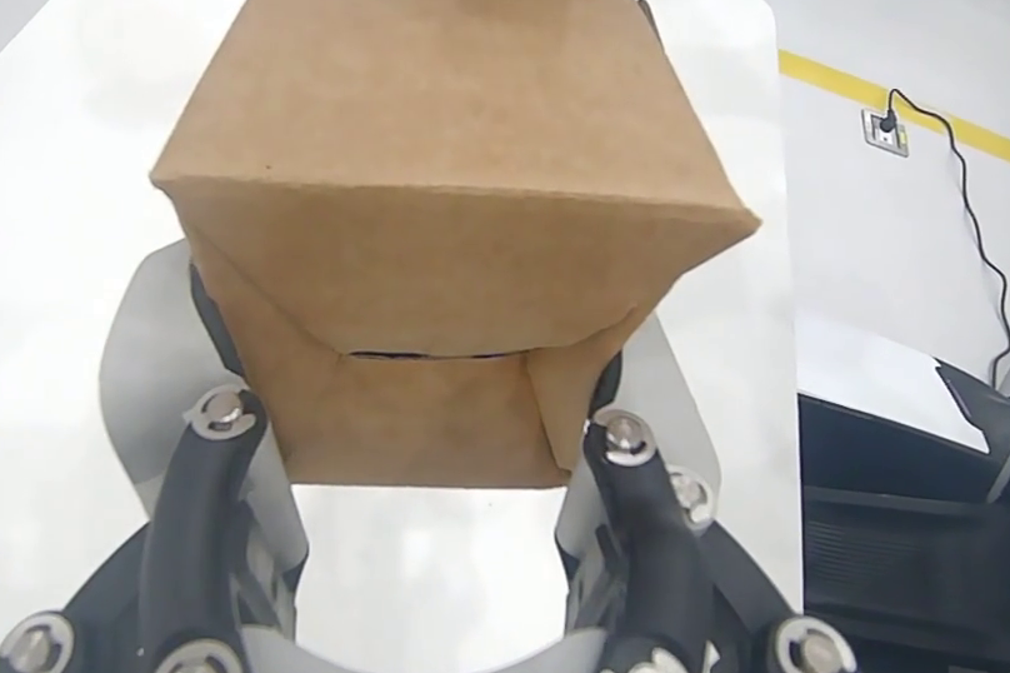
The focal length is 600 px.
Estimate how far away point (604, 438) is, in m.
0.092
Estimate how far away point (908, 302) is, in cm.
124.3
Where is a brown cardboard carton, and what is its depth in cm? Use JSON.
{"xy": [433, 189], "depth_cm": 7.4}
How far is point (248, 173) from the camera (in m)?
0.073
